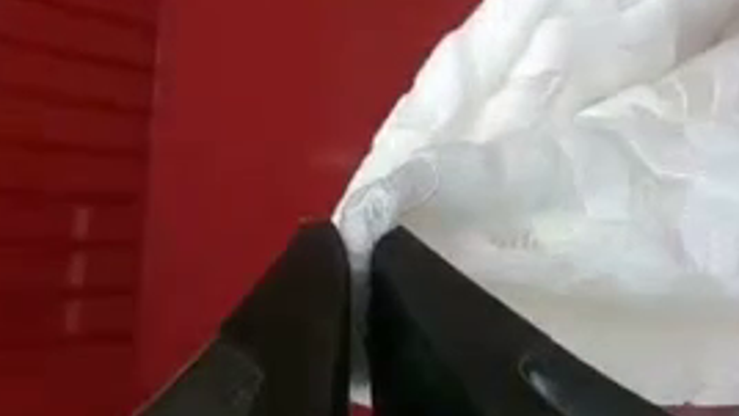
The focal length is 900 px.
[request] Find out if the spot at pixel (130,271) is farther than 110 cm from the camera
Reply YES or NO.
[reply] NO
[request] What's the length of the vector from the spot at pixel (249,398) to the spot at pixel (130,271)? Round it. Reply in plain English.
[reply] Roughly 57 cm in a straight line.
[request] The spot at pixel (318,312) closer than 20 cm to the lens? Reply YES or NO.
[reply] YES
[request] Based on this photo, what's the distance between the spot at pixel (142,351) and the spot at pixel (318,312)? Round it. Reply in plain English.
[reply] Around 58 cm.
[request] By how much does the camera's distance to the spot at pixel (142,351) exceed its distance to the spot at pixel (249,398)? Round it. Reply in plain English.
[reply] 57 cm behind.
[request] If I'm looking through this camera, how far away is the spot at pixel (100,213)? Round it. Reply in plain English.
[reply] The spot at pixel (100,213) sits about 60 cm away.
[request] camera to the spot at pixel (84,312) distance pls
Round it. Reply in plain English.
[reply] It's 59 cm away.
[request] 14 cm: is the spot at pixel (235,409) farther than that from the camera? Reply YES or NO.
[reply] NO
